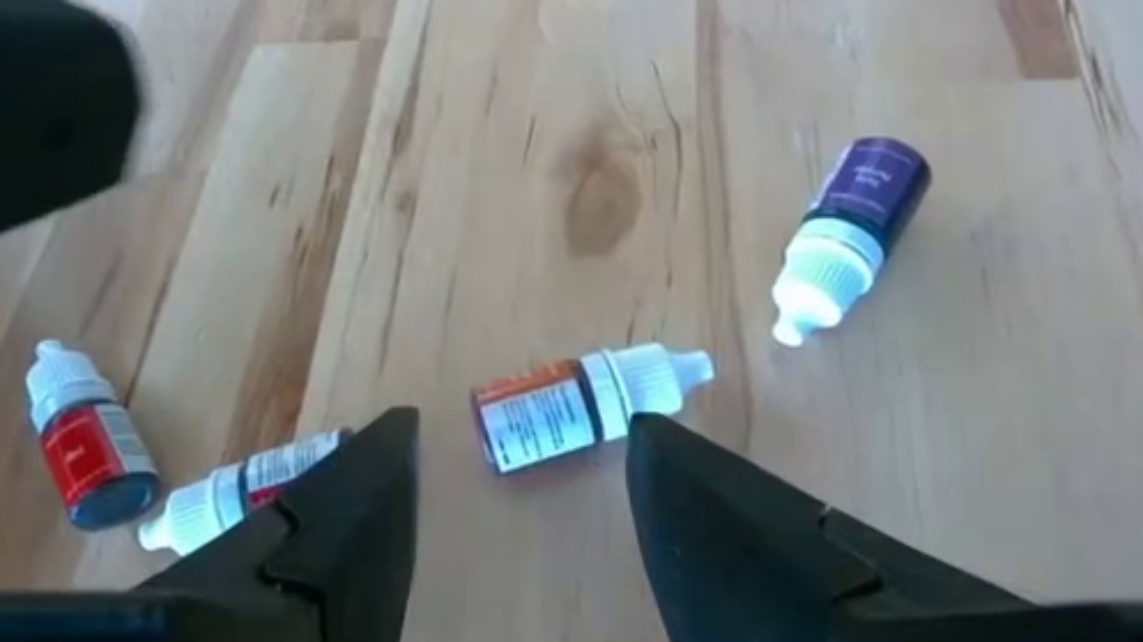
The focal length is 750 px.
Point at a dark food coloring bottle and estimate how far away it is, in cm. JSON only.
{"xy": [875, 187], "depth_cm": 15.4}
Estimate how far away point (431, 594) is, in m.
0.149
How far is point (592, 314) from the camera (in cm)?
17.1
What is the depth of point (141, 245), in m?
0.203
